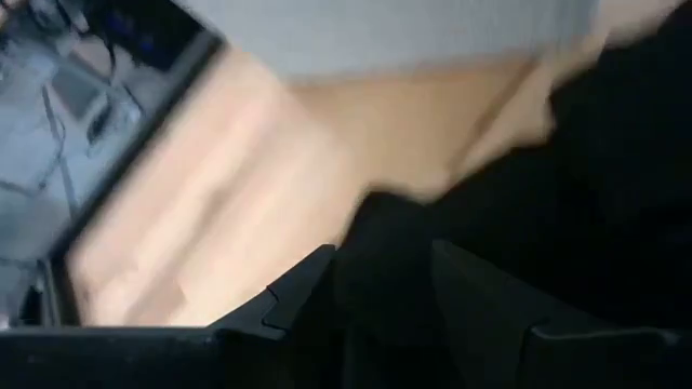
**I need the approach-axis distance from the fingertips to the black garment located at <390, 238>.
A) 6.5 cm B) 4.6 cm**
A) 6.5 cm

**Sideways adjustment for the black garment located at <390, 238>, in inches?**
right 0.4 in

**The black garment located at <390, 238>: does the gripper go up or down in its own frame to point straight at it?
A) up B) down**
B) down

